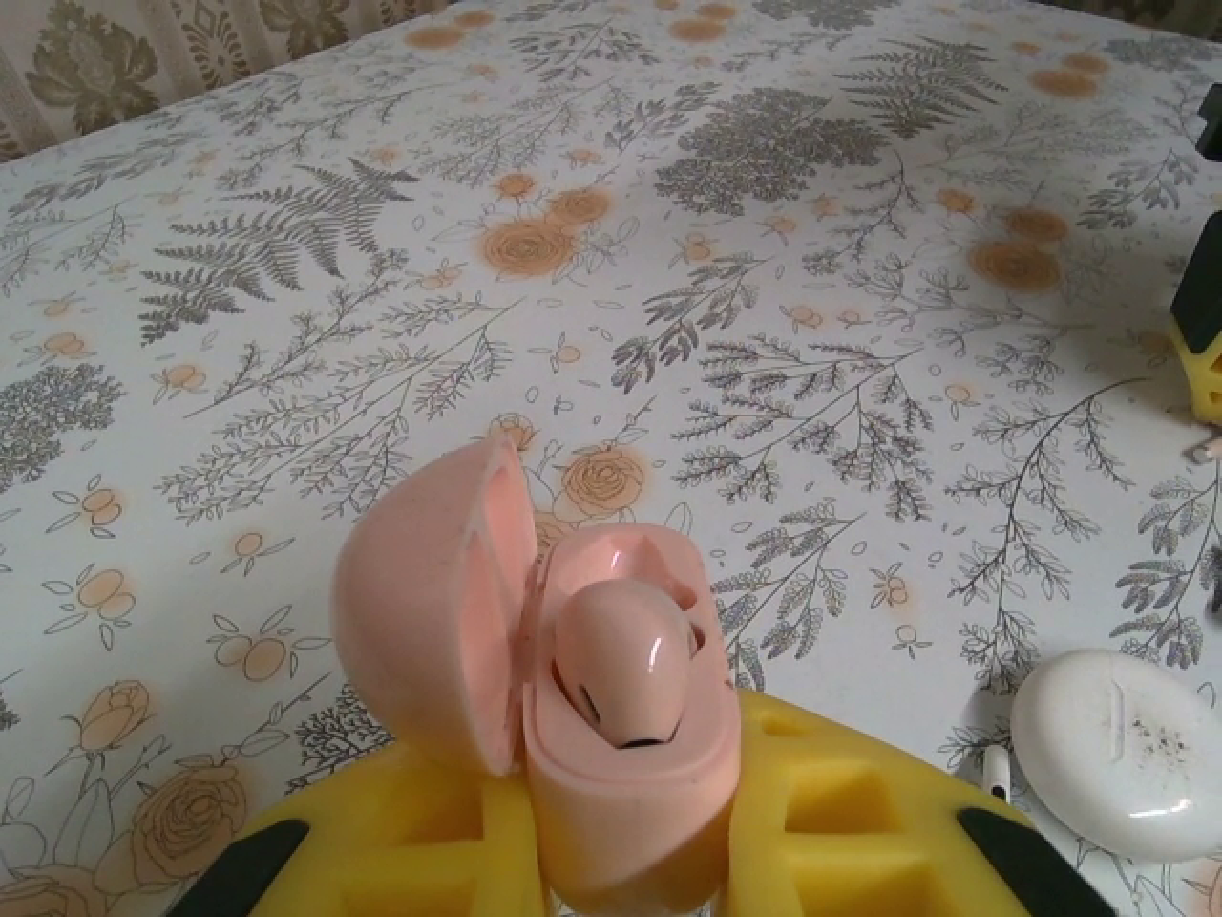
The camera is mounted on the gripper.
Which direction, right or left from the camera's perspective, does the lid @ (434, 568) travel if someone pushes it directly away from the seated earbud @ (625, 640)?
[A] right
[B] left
[B]
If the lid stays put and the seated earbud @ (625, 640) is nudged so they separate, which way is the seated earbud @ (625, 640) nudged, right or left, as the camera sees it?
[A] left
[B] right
[B]
